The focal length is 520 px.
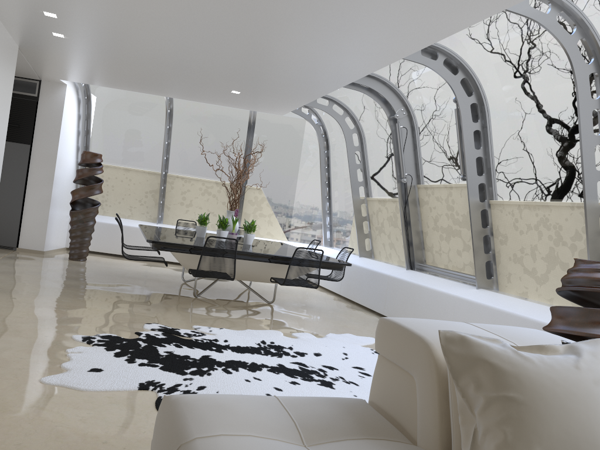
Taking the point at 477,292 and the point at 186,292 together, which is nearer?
the point at 477,292

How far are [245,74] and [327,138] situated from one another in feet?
12.4

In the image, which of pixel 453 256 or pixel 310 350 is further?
pixel 453 256

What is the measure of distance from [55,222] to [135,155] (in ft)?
6.36

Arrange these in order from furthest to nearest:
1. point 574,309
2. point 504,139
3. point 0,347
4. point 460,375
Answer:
point 504,139
point 0,347
point 574,309
point 460,375

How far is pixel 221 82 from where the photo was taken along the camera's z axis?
7.08 m

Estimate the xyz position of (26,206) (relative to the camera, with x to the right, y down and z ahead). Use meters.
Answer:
(-4.61, -0.31, 8.76)

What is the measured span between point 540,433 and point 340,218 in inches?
339

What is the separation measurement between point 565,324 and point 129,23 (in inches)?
185

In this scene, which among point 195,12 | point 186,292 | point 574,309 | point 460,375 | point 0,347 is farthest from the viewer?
point 186,292

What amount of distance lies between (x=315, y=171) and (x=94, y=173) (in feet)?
13.4

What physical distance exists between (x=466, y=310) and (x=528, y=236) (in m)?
1.02

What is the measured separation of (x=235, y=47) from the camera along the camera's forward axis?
543 cm

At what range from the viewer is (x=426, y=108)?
6.74m

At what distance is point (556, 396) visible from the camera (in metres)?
1.57

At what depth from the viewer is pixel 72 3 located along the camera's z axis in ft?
15.8

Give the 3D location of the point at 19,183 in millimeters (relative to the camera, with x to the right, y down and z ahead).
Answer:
(-4718, -704, 8726)

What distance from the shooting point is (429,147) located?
6891mm

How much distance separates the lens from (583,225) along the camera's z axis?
4.69 meters

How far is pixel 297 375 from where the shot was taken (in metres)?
4.06

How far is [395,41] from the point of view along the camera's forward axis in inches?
182

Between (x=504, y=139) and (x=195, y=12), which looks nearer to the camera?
(x=195, y=12)

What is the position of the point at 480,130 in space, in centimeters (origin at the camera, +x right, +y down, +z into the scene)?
(201, -105, 578)
